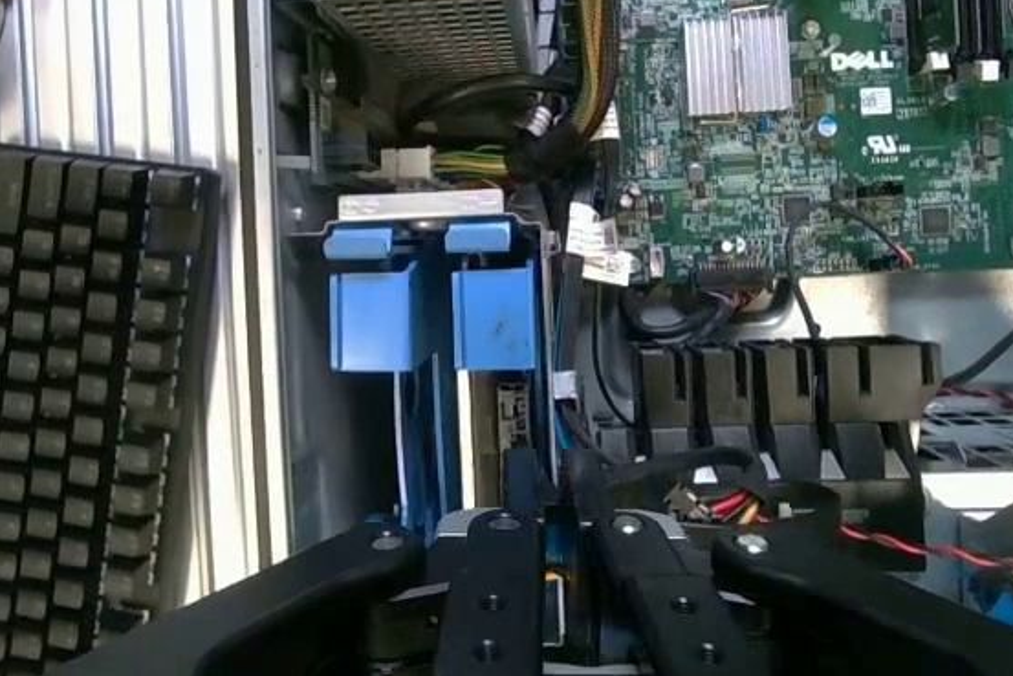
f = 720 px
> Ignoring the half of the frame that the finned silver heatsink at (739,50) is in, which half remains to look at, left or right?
Left.
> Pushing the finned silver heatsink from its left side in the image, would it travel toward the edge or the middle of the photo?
The edge.
